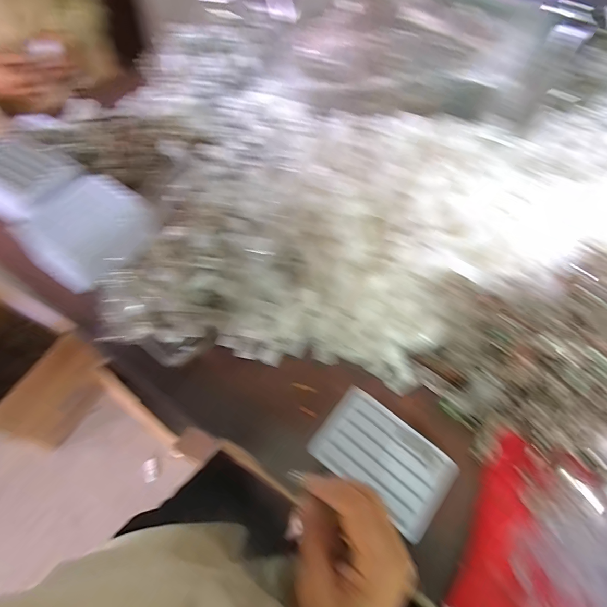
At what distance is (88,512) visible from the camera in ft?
3.153

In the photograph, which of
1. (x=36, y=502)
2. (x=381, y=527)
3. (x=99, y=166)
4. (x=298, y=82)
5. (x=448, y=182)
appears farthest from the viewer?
(x=36, y=502)

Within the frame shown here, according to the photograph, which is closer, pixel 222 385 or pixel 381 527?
pixel 381 527

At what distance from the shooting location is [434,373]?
450 millimetres

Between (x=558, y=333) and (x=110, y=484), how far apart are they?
3.604 feet

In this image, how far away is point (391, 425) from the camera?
1.397 ft

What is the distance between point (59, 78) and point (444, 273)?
84.5 cm

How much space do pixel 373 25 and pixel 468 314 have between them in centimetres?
43.6

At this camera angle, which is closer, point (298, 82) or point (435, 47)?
point (435, 47)

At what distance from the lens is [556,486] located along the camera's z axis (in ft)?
1.302

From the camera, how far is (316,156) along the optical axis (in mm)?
590

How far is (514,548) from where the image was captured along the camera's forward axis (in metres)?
0.377

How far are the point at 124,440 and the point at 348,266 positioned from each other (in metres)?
0.920

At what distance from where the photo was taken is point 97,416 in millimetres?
1071

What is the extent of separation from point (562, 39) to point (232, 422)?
97.6 centimetres

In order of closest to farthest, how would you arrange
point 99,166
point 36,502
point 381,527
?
point 381,527 < point 99,166 < point 36,502

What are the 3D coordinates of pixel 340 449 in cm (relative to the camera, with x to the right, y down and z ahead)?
(4.1, 16.1, 40.4)

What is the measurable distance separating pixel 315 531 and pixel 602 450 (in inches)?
13.98

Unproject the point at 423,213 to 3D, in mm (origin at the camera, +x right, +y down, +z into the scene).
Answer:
(156, -117, 476)

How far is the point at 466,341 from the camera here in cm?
44.2

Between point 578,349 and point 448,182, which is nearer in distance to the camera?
point 578,349

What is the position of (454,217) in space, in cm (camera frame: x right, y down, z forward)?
(19.1, -10.8, 46.3)

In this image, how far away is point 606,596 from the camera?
1.153 ft
